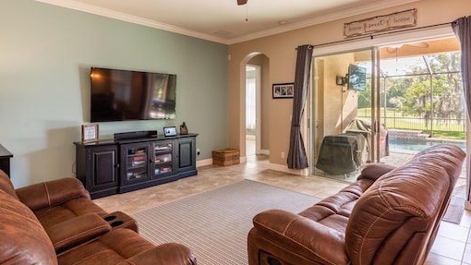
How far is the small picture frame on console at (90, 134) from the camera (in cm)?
406.6
